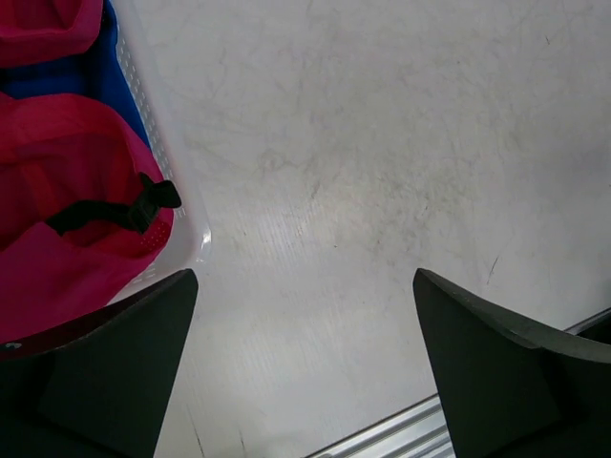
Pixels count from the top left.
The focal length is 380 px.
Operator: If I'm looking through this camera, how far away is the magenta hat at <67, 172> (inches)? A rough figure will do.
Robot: 11 in
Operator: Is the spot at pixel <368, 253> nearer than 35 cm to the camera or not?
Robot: no
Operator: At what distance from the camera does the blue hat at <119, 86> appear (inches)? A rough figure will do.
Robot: 11 in
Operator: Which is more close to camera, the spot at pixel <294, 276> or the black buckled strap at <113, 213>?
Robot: the black buckled strap at <113, 213>
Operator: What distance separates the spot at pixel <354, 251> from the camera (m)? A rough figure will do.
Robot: 0.44 m
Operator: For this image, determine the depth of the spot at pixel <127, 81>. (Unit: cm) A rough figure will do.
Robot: 28 cm
